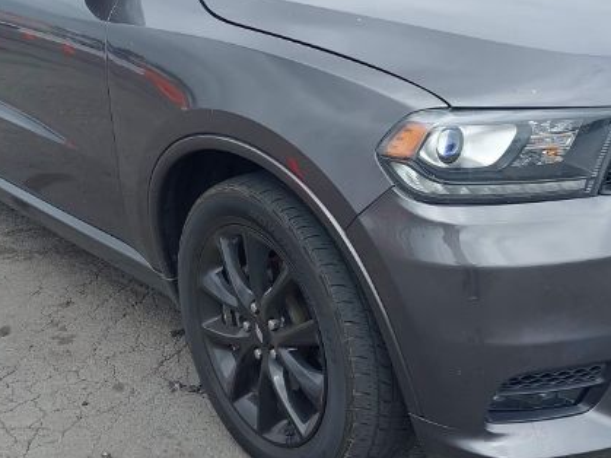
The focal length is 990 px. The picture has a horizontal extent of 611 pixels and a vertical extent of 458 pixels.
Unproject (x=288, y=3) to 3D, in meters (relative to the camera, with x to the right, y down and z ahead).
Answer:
(-0.05, -0.59, 2.57)

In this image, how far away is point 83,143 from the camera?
326 centimetres

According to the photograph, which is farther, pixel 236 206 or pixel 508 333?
pixel 236 206

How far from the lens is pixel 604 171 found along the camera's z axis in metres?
2.15

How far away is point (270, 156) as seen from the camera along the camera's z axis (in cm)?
243

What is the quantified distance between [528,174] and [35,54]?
1.93 m

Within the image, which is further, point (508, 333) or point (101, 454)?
point (101, 454)

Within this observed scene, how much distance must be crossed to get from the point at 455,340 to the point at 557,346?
0.72 ft

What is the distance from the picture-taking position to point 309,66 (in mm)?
2367

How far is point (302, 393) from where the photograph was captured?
8.97ft

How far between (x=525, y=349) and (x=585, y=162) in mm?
427

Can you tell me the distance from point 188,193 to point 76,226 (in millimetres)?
748

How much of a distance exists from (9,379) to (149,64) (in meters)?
1.33

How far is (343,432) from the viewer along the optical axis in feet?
8.20

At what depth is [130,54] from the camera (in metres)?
2.90

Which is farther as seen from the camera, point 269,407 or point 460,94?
point 269,407

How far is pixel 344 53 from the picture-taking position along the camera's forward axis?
2.34 meters

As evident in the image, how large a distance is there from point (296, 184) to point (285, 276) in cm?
29

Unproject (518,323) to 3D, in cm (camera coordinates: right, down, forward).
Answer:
(46, 20, 214)

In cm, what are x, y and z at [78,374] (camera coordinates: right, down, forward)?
(-79, 50, 350)

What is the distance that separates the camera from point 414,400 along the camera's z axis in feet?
7.65

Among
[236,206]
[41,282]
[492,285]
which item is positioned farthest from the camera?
[41,282]

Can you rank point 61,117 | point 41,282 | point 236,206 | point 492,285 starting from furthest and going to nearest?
point 41,282 → point 61,117 → point 236,206 → point 492,285
